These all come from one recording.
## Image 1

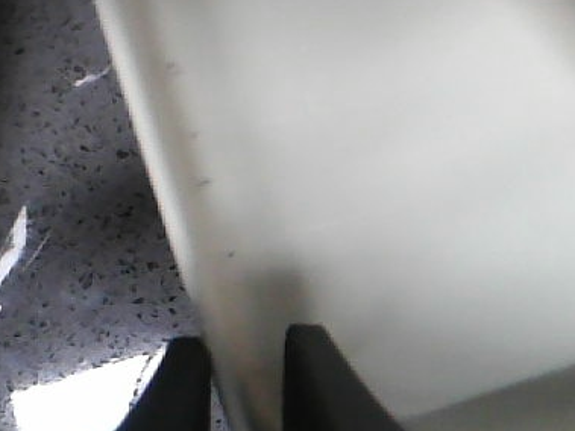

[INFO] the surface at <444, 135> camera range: 13.7 cm
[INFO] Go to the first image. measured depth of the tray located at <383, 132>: 13.5 cm
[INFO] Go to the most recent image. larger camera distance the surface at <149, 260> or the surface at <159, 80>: The surface at <149, 260>
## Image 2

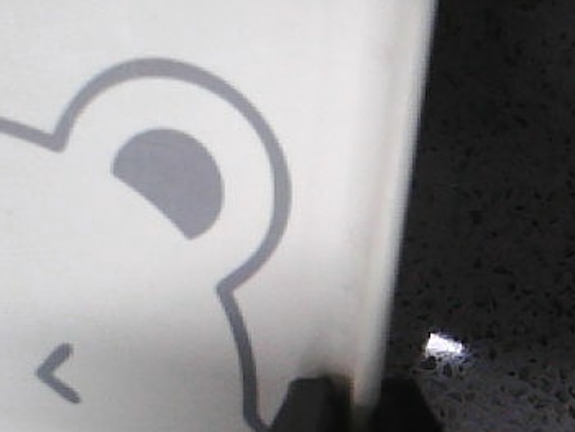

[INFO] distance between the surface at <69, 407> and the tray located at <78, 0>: 6.1 cm
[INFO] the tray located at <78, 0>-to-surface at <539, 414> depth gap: 7.2 cm
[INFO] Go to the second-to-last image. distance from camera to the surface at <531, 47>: 14.0 cm
